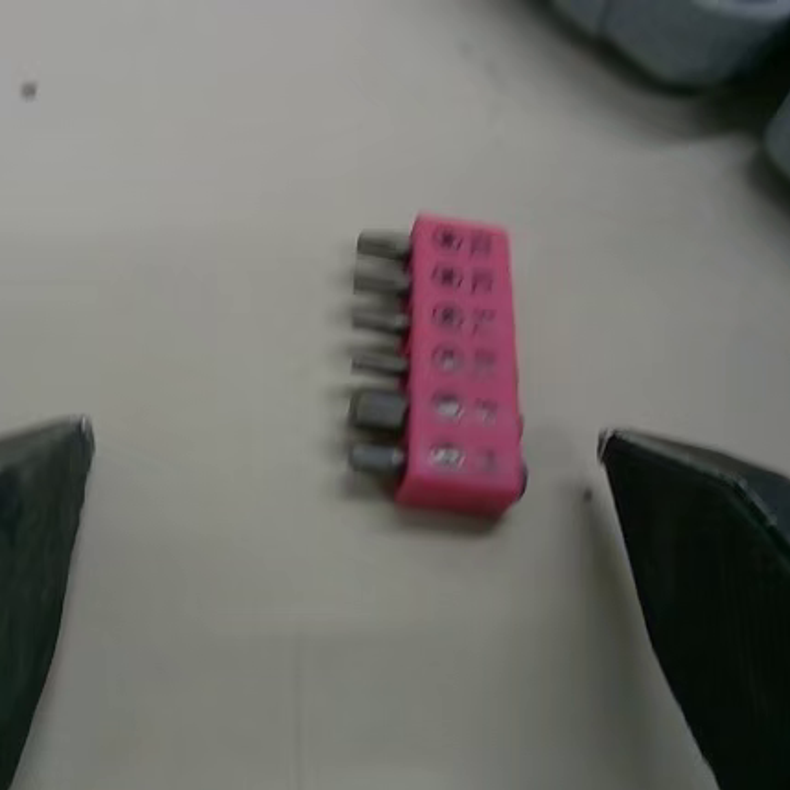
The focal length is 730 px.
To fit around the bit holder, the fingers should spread 3 centimetres.
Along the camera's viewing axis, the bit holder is 12 centimetres out.
